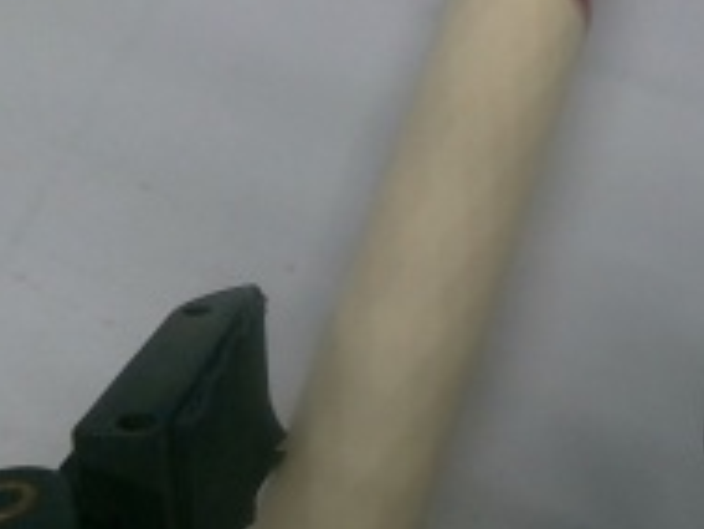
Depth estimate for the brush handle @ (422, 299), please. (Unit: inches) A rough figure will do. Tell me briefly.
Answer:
The brush handle @ (422, 299) is at a depth of 4 in.
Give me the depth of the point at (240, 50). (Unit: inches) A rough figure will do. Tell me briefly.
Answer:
The point at (240, 50) sits 6 in from the camera.
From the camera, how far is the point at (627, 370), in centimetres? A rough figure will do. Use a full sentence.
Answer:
The distance from the camera to the point at (627, 370) is 12 cm.
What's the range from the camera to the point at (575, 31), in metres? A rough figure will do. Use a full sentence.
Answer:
From the viewpoint of this photo, the point at (575, 31) is 0.13 m away.
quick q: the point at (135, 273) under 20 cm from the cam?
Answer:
Yes
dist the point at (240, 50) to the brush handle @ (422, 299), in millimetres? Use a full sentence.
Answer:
The vector from the point at (240, 50) to the brush handle @ (422, 299) has a length of 64 mm.
